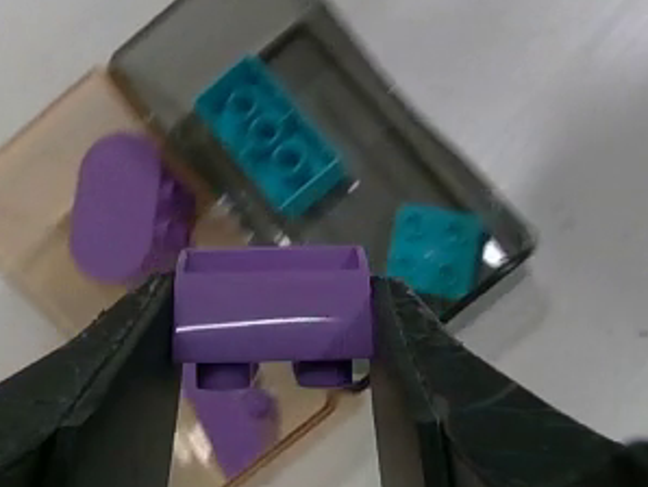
Question: In terms of depth, which comes first from the camera: the surface at column 125, row 9 or the surface at column 618, row 327? Reply in plain English.
Answer: It looks like the surface at column 618, row 327 is nearer.

Question: Is the surface at column 553, row 18 nearer than 20 cm to the camera or not?
Answer: No

Question: Estimate depth: the surface at column 277, row 18. Reply in plain English.
Answer: Looks like 37.0 cm.

